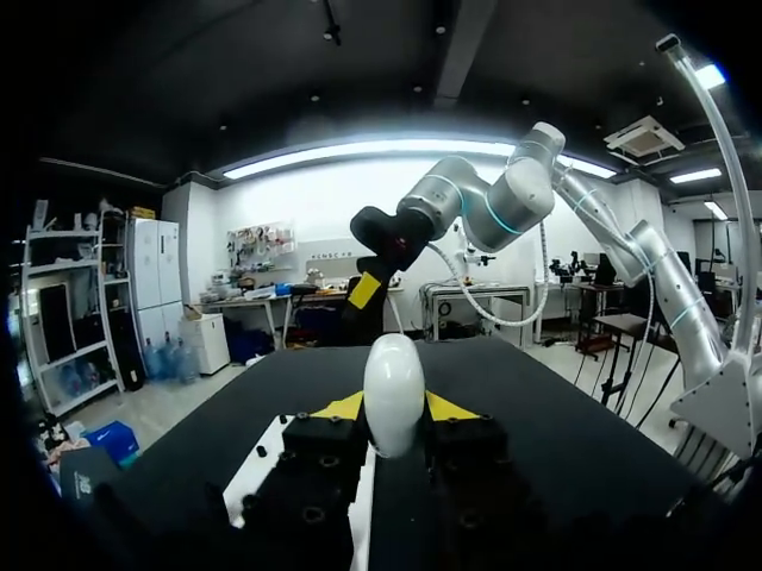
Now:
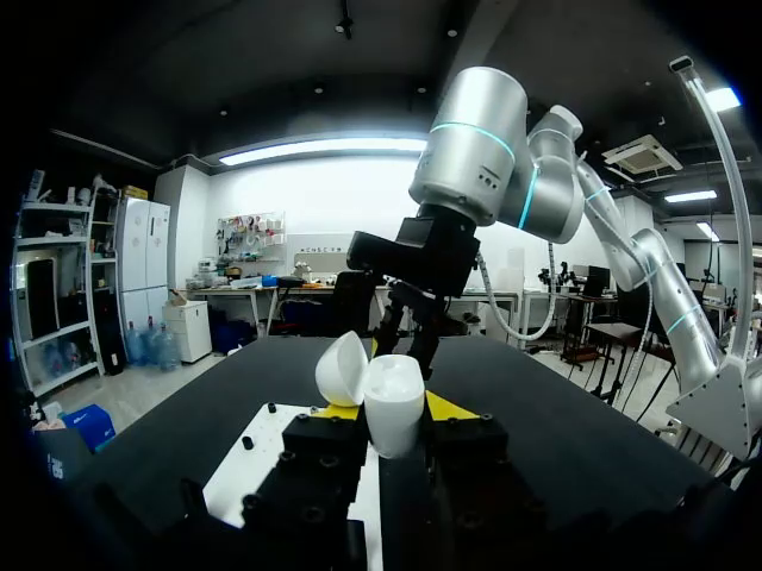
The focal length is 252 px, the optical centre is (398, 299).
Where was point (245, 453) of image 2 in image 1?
[258, 461]
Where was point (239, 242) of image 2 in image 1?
[251, 253]
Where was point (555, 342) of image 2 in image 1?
[569, 332]
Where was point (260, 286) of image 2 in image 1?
[273, 295]
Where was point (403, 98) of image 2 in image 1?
[399, 98]
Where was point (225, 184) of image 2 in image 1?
[232, 198]
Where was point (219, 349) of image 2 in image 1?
[237, 359]
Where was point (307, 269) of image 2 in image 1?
[320, 275]
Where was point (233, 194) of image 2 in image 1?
[241, 206]
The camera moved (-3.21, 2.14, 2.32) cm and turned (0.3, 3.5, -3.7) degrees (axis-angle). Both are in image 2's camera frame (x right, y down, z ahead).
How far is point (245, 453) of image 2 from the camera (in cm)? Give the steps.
In image 1: (258, 461)
Lens distortion: too large to triangulate
Depth by eye: about 18.8 cm
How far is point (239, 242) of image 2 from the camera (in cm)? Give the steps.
In image 1: (251, 253)
Lens distortion: too large to triangulate
Depth by eye: about 288.1 cm
